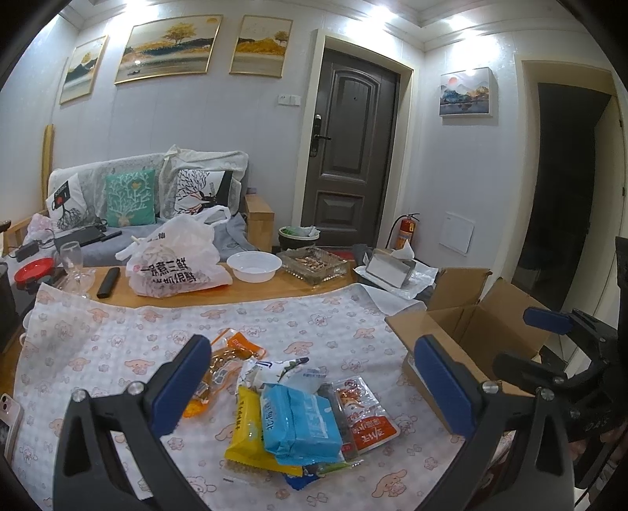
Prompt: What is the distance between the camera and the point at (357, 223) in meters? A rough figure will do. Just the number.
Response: 2.4

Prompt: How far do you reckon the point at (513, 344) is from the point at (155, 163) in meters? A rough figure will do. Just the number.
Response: 1.9

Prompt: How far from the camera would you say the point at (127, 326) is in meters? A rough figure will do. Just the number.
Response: 0.3

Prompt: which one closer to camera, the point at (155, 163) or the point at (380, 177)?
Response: point at (155, 163)

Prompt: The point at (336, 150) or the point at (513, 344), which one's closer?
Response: point at (513, 344)

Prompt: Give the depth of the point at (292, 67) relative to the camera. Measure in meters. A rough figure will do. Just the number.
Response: 1.4

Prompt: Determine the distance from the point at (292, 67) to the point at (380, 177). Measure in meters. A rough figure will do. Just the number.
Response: 1.4

